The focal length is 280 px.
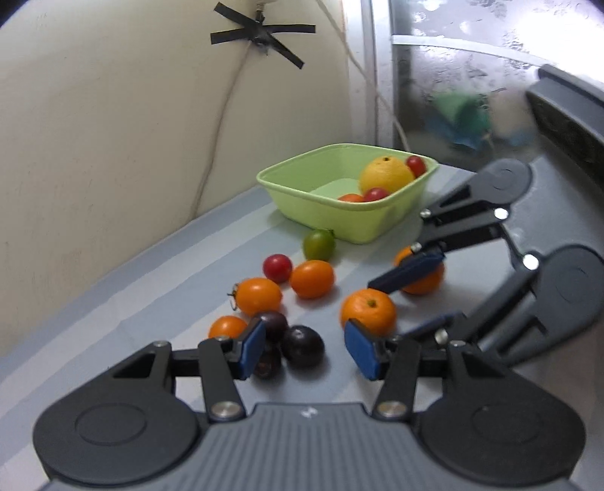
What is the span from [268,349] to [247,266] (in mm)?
123

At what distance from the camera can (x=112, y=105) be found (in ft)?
0.783

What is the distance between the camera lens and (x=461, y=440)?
42 millimetres

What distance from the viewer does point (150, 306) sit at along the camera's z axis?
239 millimetres

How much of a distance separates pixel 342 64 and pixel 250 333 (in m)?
0.622

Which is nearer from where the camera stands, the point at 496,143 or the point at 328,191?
the point at 328,191

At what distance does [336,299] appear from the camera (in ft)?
0.734

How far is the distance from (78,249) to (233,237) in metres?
0.212

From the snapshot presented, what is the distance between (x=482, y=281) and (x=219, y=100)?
1.339ft

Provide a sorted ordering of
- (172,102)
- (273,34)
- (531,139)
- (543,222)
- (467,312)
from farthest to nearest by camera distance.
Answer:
(531,139) → (273,34) → (172,102) → (467,312) → (543,222)

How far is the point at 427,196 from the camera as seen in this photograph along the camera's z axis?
355 mm

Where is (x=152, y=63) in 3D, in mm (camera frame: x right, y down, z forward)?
(-199, -249, 251)

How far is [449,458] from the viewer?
37mm

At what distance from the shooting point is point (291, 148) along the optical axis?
1.665 ft

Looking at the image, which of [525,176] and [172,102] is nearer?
[525,176]

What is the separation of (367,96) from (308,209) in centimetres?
44.6

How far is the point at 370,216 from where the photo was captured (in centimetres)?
24.6

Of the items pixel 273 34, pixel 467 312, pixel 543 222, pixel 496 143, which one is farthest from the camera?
pixel 496 143

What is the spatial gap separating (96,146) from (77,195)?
0.063 metres

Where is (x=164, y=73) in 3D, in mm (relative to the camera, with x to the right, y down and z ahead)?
(-188, -242, 272)

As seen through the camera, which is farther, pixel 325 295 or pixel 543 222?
pixel 325 295

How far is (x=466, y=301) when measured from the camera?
0.672 feet

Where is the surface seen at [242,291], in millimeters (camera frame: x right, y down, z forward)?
(-49, 24, 206)
